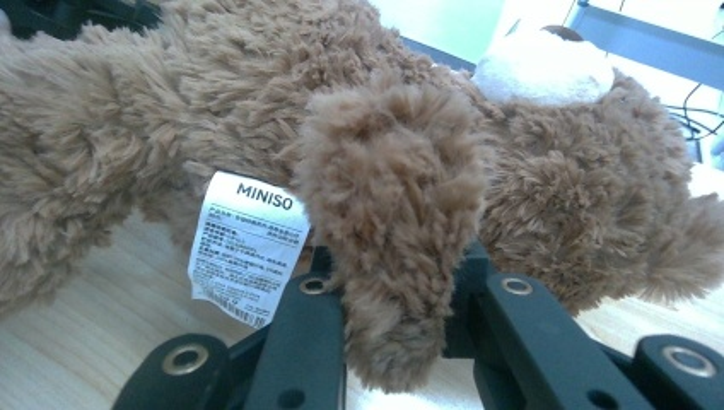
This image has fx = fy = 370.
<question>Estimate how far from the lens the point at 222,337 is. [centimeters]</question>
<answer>20.6 centimeters</answer>
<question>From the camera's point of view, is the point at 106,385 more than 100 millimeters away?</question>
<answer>yep</answer>
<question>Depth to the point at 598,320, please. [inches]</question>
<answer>9.7 inches</answer>
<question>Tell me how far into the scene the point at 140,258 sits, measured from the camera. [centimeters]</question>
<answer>23.2 centimeters</answer>
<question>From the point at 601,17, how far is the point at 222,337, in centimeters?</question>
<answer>185.8 centimeters</answer>
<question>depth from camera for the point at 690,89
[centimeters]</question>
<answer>164.8 centimeters</answer>
